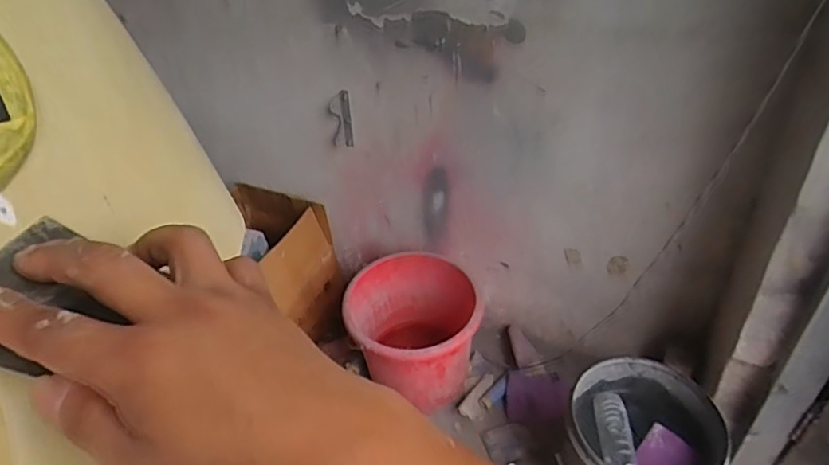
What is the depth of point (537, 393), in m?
1.550
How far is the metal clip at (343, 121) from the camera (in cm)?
151.5
